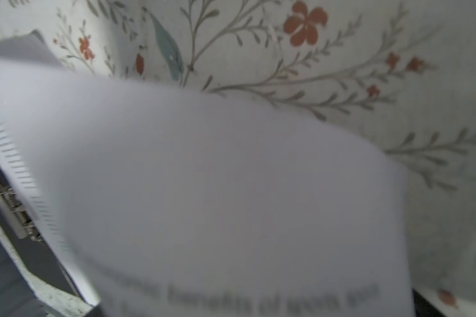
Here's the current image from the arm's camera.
**Question:** How far are the fingers' ends from the metal clip, in inches?
**Answer:** 14.4 inches

